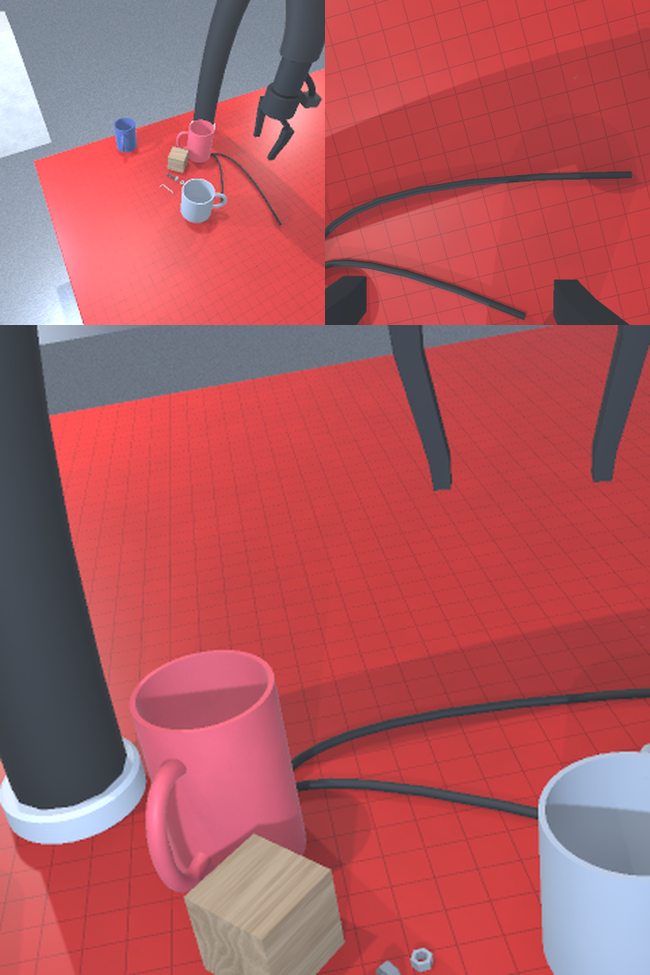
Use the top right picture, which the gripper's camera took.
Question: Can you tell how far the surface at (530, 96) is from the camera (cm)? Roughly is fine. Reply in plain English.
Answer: In this image, the depth of the surface at (530, 96) is roughly 30 centimetres.

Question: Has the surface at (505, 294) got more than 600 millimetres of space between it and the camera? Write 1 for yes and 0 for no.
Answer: 0

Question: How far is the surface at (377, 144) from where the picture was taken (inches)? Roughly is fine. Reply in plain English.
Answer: From the lens, the surface at (377, 144) is about 12 inches away.

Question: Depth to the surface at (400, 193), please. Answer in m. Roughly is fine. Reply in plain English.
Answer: The surface at (400, 193) has a depth from the camera of 0.30 metres.

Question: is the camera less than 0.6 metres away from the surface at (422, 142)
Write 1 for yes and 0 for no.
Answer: 1

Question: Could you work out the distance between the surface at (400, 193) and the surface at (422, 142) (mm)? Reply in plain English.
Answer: Straight-line distance, the surface at (400, 193) to the surface at (422, 142): 50 millimetres.

